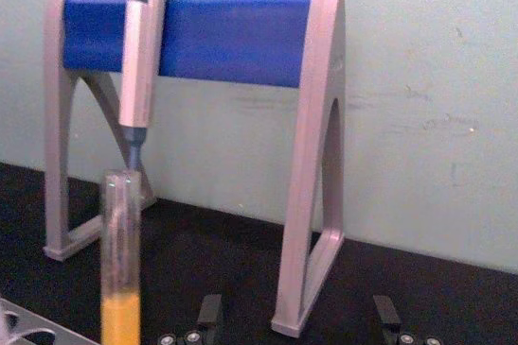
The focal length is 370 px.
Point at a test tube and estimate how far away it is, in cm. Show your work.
Pixel: (121, 196)
Edge pixels: (101, 293), (138, 293)
Apparent size = 138 - 101 = 37 px
Real size ≈ 1.8 cm
Depth = focal length · real size / apparent size = 370 · 1.8 / 37 = 18.0 cm
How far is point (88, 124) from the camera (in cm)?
56.3
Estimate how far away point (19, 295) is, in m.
0.361
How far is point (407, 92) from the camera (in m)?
0.381
